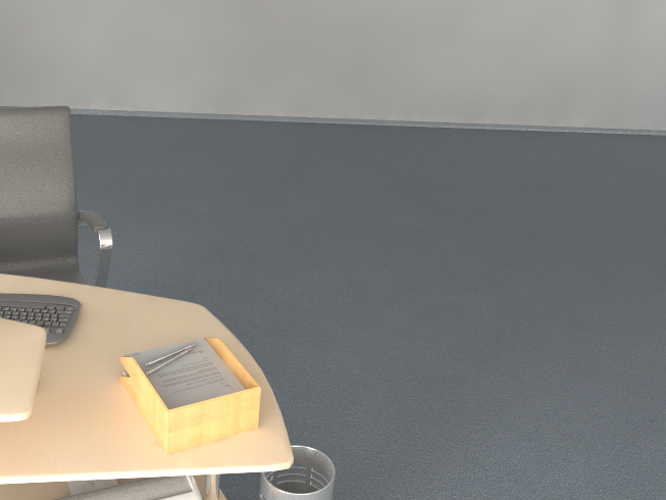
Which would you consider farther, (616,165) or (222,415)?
(616,165)

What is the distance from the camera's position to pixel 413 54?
21.1 feet

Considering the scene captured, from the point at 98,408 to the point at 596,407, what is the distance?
7.20ft

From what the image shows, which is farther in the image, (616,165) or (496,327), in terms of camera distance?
(616,165)

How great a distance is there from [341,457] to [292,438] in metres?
0.20

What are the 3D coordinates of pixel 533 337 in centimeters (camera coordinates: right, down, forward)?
(90, 39, 407)

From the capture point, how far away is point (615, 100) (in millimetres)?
6876

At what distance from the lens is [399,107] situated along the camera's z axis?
659 centimetres

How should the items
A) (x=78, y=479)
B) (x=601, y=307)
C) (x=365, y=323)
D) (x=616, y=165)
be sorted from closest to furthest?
(x=78, y=479) → (x=365, y=323) → (x=601, y=307) → (x=616, y=165)

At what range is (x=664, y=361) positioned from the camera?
3.99 m

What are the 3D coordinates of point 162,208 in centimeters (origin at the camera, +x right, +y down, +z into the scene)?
(-93, -23, 493)

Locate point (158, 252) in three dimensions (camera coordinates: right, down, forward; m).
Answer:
(-0.86, 0.01, 4.47)

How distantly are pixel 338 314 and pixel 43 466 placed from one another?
2.23 metres

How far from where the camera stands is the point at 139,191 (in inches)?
201

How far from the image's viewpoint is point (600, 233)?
5197mm

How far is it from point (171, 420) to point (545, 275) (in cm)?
303

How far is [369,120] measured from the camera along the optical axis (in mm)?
6583

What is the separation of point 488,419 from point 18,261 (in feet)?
5.97

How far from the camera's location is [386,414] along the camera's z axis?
3.45 m

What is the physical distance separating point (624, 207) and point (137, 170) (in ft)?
9.81

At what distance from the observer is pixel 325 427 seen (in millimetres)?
3354

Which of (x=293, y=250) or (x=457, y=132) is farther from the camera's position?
(x=457, y=132)

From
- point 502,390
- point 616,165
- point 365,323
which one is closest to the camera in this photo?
point 502,390
